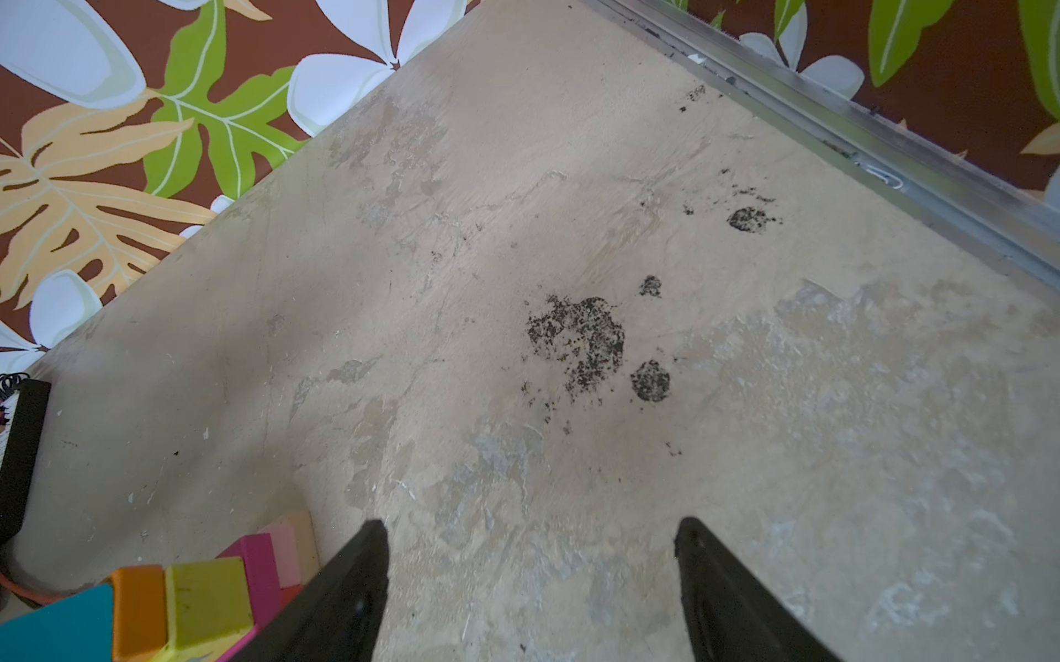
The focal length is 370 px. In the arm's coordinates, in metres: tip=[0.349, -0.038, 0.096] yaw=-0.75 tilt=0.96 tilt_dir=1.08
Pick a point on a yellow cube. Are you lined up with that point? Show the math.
Yellow cube: at (207, 598)
Spot straight below the gripper: (590, 532)
Error right in the image: about -0.142 m
Error up in the image: about -0.021 m
Image right, in the arm's axes = (cos(yaw), sin(yaw)) = (cos(-0.75), sin(-0.75)) = (0.732, -0.682)
Image up, in the arm's axes = (-sin(yaw), cos(yaw)) = (0.682, 0.732)
Move = error right * image right + error up * image up = -0.142 * (0.732, -0.682) + (-0.021) * (0.682, 0.732) = (-0.118, 0.081) m
New position = tip + move = (0.349, -0.038) + (-0.118, 0.081) = (0.231, 0.043) m
Distance to move = sqrt((-0.118)^2 + 0.081^2) = 0.143 m
Lined up (within 0.02 m)? 0.143 >= 0.02, so no
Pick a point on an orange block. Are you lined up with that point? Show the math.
Orange block: at (138, 582)
Spot straight below the gripper: (590, 532)
Error right in the image: about -0.148 m
Error up in the image: about -0.014 m
Image right, in the arm's axes = (cos(yaw), sin(yaw)) = (cos(-0.75), sin(-0.75)) = (0.732, -0.682)
Image up, in the arm's axes = (-sin(yaw), cos(yaw)) = (0.682, 0.732)
Move = error right * image right + error up * image up = -0.148 * (0.732, -0.682) + (-0.014) * (0.682, 0.732) = (-0.118, 0.091) m
New position = tip + move = (0.349, -0.038) + (-0.118, 0.091) = (0.231, 0.053) m
Distance to move = sqrt((-0.118)^2 + 0.091^2) = 0.149 m
Lined up (within 0.02 m)? 0.149 >= 0.02, so no
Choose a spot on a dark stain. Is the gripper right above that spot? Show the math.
Dark stain: at (576, 332)
Spot straight below the gripper: (590, 532)
Error right in the image: about 0.000 m
Error up in the image: about 0.091 m
Image right, in the arm's axes = (cos(yaw), sin(yaw)) = (cos(-0.75), sin(-0.75)) = (0.732, -0.682)
Image up, in the arm's axes = (-sin(yaw), cos(yaw)) = (0.682, 0.732)
Move = error right * image right + error up * image up = 0.000 * (0.732, -0.682) + 0.091 * (0.682, 0.732) = (0.062, 0.067) m
New position = tip + move = (0.349, -0.038) + (0.062, 0.067) = (0.411, 0.029) m
Distance to move = sqrt(0.062^2 + 0.067^2) = 0.091 m
Lined up (within 0.02 m)? 0.091 >= 0.02, so no
